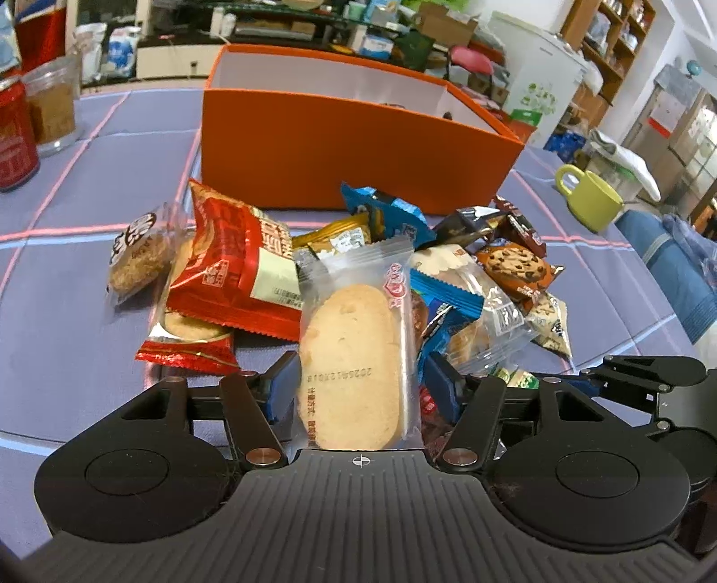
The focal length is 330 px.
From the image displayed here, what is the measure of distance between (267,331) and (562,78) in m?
2.291

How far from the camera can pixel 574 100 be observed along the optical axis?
76.69 inches

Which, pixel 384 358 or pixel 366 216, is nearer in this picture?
pixel 384 358

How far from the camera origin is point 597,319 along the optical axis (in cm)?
30.9

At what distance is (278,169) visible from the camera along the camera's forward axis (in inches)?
9.28

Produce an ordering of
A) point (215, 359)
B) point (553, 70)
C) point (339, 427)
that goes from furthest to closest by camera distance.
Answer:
1. point (553, 70)
2. point (215, 359)
3. point (339, 427)

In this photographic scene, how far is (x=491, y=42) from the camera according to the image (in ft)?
4.629

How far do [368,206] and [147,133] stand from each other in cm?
28.8

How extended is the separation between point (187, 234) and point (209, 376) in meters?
0.085

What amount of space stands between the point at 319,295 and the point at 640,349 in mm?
397

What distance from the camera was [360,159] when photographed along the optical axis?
250 millimetres

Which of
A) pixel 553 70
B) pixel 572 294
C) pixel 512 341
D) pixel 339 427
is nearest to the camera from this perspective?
pixel 339 427

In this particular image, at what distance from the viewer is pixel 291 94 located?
0.191m

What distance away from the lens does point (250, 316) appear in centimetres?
17.2

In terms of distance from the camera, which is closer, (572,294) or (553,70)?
(572,294)

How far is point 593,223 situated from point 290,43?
4.635ft

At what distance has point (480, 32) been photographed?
1393 mm

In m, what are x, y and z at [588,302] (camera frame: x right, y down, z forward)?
(0.257, 0.024, 0.325)

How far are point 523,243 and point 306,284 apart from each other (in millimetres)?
182

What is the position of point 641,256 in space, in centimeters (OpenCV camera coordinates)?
(81.4, -7.3, 73.9)

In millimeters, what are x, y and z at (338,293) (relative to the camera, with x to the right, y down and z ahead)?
(-14, 6, 166)

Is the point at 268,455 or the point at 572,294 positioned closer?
the point at 268,455

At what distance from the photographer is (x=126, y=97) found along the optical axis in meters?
0.344
